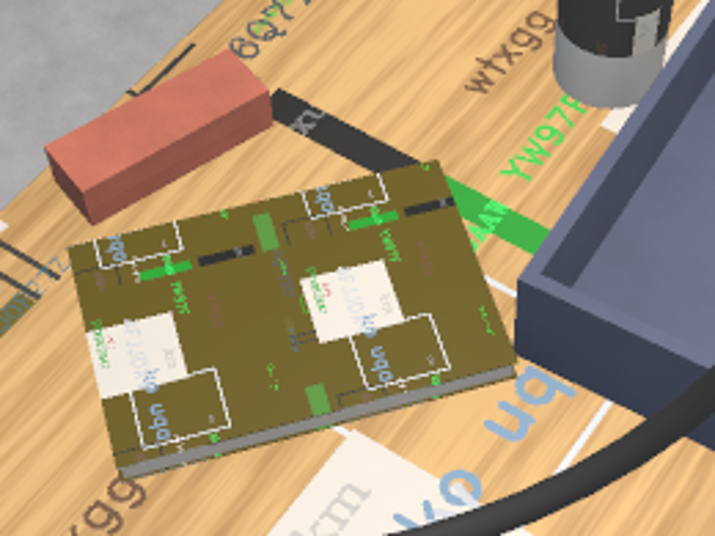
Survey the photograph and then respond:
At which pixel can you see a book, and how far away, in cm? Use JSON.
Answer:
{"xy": [284, 317], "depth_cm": 77.7}

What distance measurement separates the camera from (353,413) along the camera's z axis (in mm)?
755

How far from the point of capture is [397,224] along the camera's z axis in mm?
807

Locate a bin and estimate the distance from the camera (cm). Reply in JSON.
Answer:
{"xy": [713, 213], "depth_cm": 81.7}

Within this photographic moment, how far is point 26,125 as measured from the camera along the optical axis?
1758 millimetres

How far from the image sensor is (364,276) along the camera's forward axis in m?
0.789

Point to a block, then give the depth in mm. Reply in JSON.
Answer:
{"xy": [160, 136], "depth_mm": 828}

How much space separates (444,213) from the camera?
810 mm

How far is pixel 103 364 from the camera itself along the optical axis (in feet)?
2.514

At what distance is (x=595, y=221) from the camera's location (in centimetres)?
77.7

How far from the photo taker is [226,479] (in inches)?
29.25
